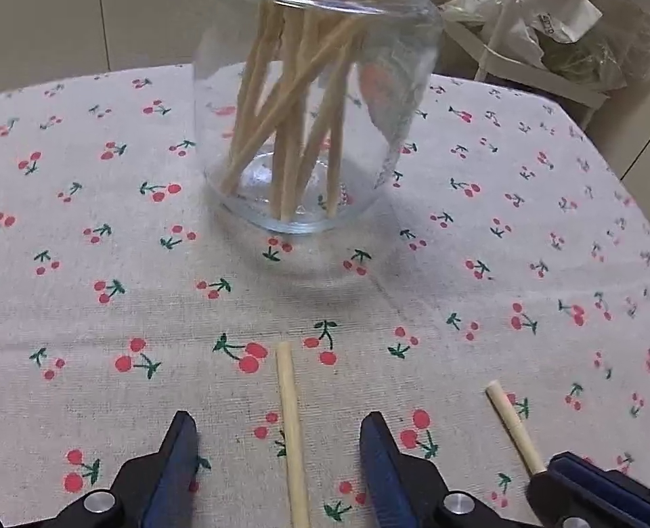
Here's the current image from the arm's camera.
**Question:** Say the depth of point (x=525, y=289). Reply in plain English.
**Answer:** 18.5 centimeters from the camera.

**Question:** Depth difference? point (x=481, y=56) vs. point (x=409, y=232). Reply in plain English.
**Answer:** Point (x=481, y=56) is 47.4 centimeters farther back.

**Question:** depth of point (x=275, y=249)
Reply in plain English.
**Answer:** The camera is 17.0 centimeters from point (x=275, y=249).

**Question:** Depth reading at the table near (x=8, y=256)? Reply in plain English.
**Answer:** About 13.9 centimeters.

**Question:** Estimate the camera's range to point (x=495, y=501). Reply in plain English.
**Answer:** About 12.1 centimeters.

**Question:** Where along the depth axis is point (x=10, y=198), counting from the camera? Reply in plain English.
**Answer:** That's 15.7 centimeters.

**Question:** Where along the depth axis is point (x=40, y=145), counting from the camera? Reply in plain English.
**Answer:** 18.1 centimeters, roughly.

